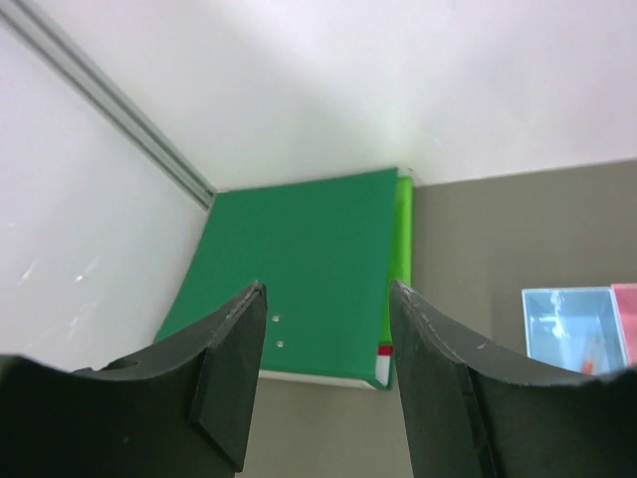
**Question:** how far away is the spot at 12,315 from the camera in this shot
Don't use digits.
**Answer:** forty-one centimetres

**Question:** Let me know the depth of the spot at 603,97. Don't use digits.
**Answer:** forty-two centimetres

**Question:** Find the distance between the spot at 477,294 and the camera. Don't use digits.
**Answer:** forty-seven centimetres

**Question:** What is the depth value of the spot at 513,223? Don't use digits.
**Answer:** fifty centimetres

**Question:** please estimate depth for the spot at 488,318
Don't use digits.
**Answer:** forty-five centimetres

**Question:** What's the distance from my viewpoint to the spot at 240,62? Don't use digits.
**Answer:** forty-five centimetres

